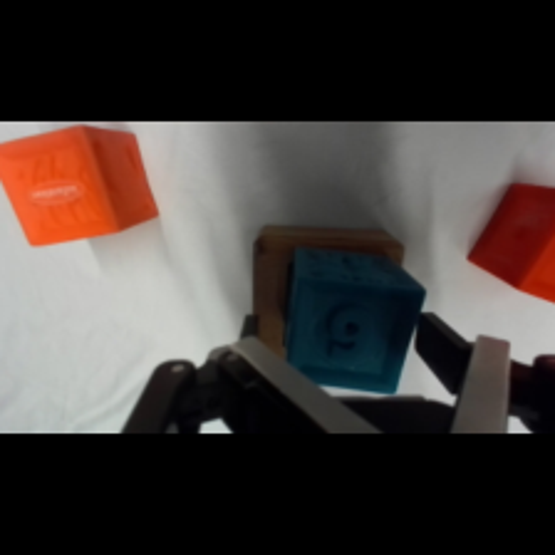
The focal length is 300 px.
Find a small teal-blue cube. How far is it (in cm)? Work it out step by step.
Location: (353, 318)
Edges: (291, 313), (414, 329)
Apparent size = sqrt((414 - 291)**2 + (329 - 313)**2) = 124 px
Physical size ~ 5.4 cm
Depth = focal length * physical size / apparent size = 300 * 5.4 / 124 = 13.1 cm
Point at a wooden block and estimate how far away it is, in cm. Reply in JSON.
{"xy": [273, 249], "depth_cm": 17.5}
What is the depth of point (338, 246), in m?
0.177
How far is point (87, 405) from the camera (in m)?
0.271
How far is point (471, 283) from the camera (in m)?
0.215
